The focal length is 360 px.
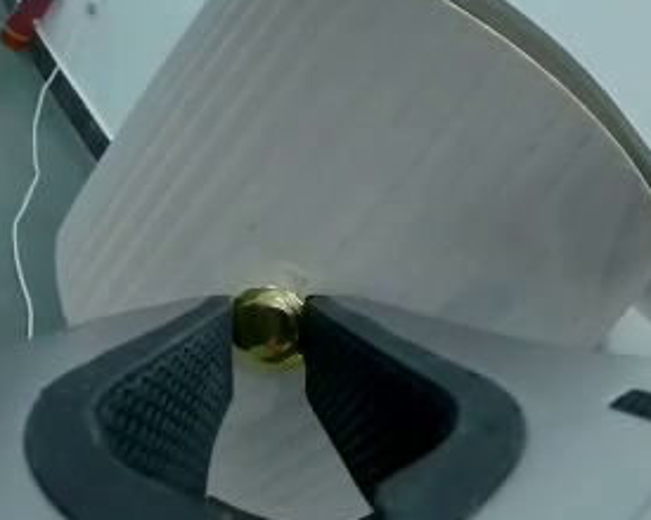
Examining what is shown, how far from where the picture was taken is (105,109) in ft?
3.086

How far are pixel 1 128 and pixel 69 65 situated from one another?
1.433ft

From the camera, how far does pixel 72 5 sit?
911mm

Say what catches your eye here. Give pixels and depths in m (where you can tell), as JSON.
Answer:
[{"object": "brass knob", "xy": [268, 327]}, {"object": "red fire extinguisher", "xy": [22, 15], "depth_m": 0.843}]

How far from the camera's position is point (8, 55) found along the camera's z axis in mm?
877

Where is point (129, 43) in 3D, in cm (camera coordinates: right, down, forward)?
(-62.4, -65.2, 87.5)

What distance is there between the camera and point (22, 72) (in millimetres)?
900

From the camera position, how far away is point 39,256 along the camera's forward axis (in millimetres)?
632

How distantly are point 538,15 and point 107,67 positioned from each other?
125.2 centimetres

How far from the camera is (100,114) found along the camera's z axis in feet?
3.102

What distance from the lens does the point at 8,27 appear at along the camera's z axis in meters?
0.849

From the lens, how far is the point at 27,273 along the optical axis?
1.944 feet

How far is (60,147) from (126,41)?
0.411 metres

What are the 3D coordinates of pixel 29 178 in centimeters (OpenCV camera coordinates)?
(-74.2, -15.2, 71.5)
